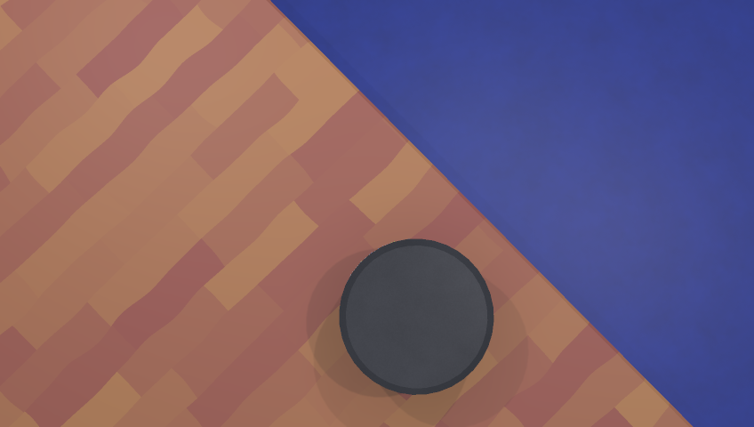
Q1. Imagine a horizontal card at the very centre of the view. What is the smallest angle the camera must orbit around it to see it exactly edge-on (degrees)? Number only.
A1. 84

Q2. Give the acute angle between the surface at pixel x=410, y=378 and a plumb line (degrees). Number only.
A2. 90

